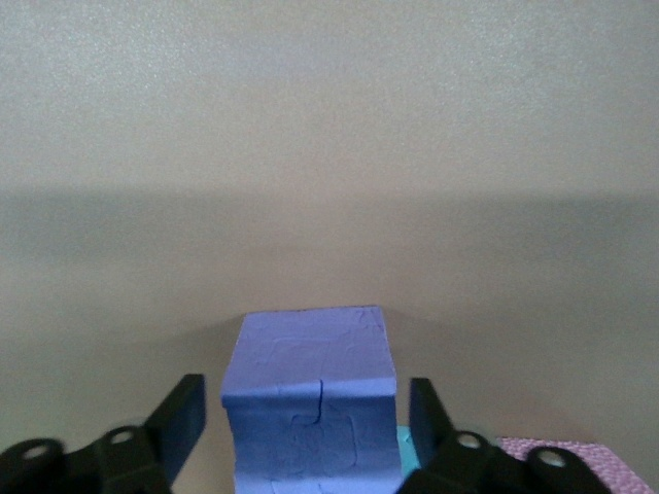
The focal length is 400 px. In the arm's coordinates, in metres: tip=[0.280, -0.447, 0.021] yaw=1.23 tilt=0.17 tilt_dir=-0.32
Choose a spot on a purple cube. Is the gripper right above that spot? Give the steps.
Purple cube: pixel (309, 397)
Where the gripper would land: (307, 402)
Gap right in the image ≈ 0.003 m
Gap up in the image ≈ 0.021 m
Image right, in the arm's axes = (cos(yaw), sin(yaw)) = (cos(1.23), sin(1.23)) = (0.334, 0.942)
Image up, in the arm's axes = (-sin(yaw), cos(yaw)) = (-0.942, 0.334)
Move = gap right * image right + gap up * image up = 0.003 * (0.334, 0.942) + 0.021 * (-0.942, 0.334) = (-0.019, 0.010) m
Target = tip + move = (0.280, -0.447) + (-0.019, 0.010) = (0.261, -0.437) m
Length of the move = sqrt((-0.019)^2 + 0.010^2) = 0.021 m
Lined up (within 0.02 m)? 0.021 >= 0.02, so no
